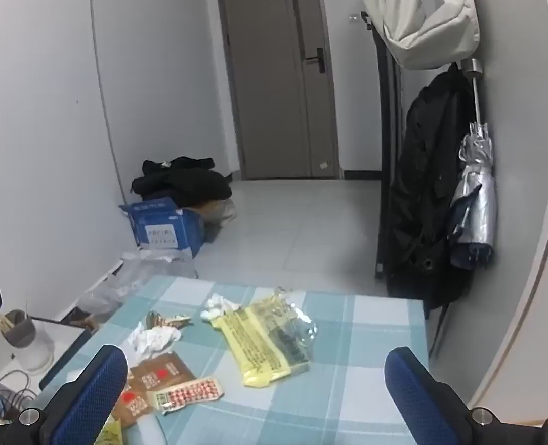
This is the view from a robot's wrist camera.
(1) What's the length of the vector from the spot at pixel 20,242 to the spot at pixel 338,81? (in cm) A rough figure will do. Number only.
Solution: 222
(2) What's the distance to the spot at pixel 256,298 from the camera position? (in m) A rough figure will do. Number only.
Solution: 0.43
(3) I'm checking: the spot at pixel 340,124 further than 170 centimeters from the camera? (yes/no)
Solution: yes
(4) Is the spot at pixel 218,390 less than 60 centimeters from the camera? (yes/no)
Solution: yes
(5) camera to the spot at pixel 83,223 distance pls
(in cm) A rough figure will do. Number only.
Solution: 108
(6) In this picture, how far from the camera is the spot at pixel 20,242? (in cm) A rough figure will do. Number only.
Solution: 79
